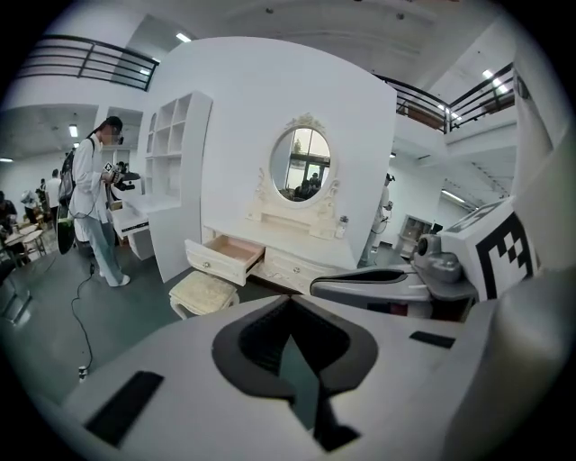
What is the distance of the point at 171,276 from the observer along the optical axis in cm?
114.7

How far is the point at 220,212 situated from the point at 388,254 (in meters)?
3.743

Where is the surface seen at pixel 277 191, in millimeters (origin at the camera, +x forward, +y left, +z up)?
(1028, 84, 311)

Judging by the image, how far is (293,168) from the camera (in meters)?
0.976

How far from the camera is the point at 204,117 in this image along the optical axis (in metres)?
0.977

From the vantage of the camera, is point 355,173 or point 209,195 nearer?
point 355,173

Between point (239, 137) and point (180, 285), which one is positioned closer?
point (180, 285)

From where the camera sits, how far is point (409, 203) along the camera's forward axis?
2.765 metres

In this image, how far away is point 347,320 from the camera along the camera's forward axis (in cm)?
6.4

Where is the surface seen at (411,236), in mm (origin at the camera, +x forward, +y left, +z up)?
(2871, -3267, -136)

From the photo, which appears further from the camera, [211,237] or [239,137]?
[239,137]

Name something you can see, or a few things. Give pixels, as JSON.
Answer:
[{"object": "oval mirror", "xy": [300, 164]}]

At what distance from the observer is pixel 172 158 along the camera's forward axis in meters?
1.287

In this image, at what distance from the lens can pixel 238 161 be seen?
106.4 cm

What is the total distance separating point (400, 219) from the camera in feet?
9.620

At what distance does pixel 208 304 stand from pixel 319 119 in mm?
1383

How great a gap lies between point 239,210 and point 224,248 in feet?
1.552

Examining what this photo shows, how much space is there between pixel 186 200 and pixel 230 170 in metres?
0.554
